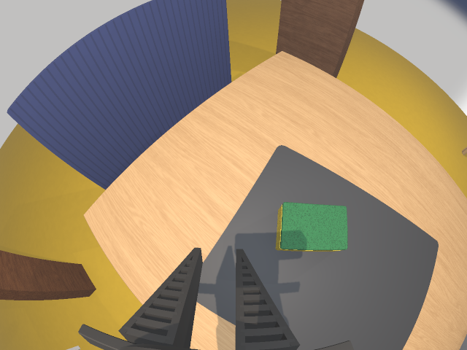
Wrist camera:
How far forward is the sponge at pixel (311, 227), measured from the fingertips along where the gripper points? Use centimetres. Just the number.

9.6

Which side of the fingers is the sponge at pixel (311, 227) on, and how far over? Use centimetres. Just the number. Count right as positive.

10.5

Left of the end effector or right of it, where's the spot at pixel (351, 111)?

right

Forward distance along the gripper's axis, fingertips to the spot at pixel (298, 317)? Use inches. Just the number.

1.6

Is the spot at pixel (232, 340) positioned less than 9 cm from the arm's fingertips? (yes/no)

No.

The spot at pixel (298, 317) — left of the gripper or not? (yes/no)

No.

